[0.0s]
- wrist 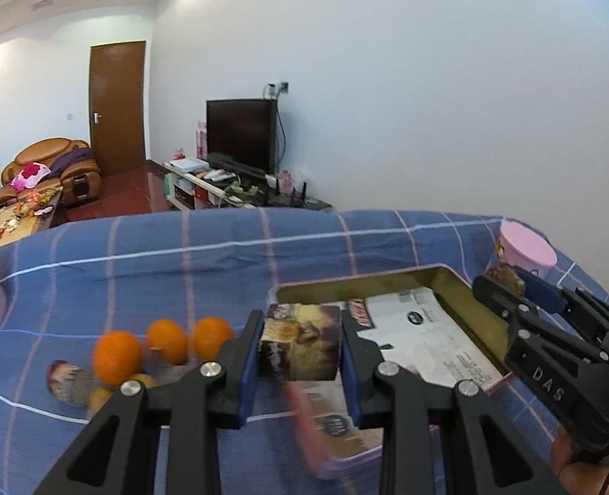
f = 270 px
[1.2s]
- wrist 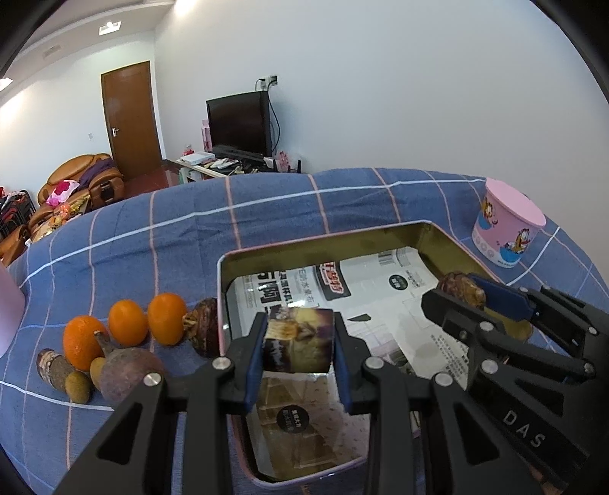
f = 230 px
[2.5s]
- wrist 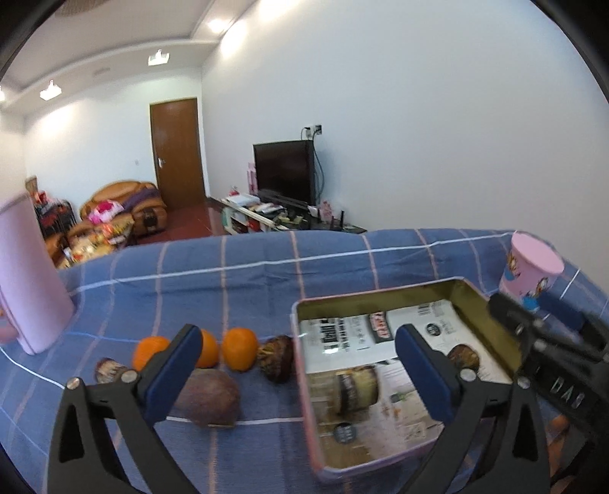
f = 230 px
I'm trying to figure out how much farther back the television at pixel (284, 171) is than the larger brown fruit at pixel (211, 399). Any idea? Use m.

1.51

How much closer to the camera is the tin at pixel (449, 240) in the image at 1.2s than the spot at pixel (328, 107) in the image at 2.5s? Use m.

1.10

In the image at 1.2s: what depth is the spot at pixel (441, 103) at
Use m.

0.66

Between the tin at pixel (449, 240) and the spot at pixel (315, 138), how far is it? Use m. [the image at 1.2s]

1.24

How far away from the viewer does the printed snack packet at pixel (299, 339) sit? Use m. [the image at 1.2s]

0.09

